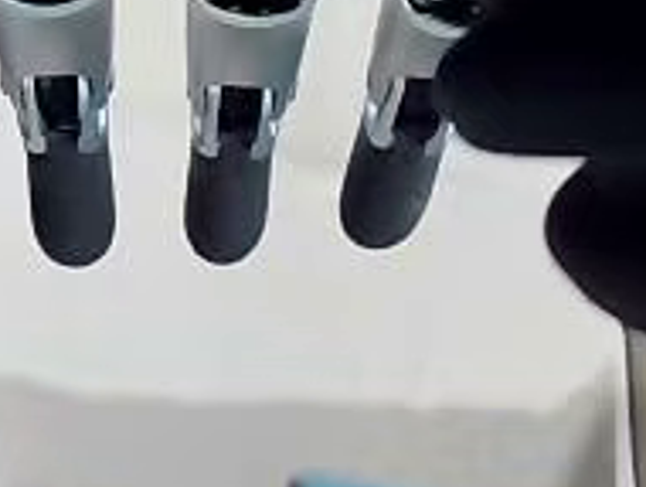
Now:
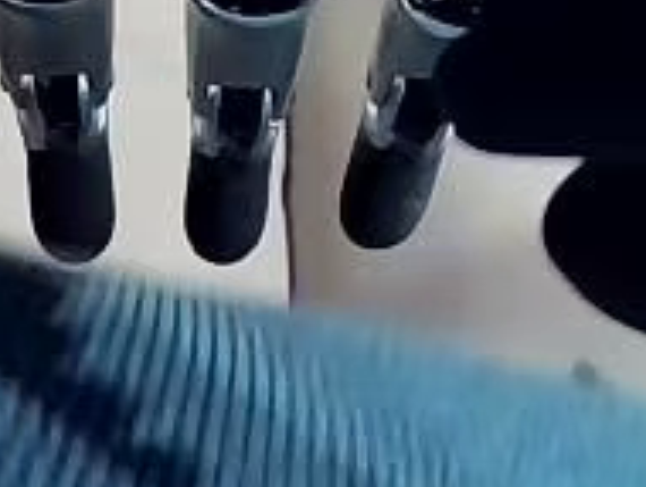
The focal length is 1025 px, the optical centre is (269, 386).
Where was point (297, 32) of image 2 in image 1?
on the gripper
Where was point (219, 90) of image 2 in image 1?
on the gripper
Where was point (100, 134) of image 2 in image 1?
on the gripper
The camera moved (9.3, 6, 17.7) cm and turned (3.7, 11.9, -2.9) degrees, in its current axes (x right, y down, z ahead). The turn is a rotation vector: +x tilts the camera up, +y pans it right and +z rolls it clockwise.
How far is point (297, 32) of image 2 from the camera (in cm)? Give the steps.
Match in image 1: it moves with the camera, so can't triangulate
Estimated depth ≈ 15.6 cm
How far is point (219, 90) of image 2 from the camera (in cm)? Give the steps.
Match in image 1: it moves with the camera, so can't triangulate
Estimated depth ≈ 16.5 cm
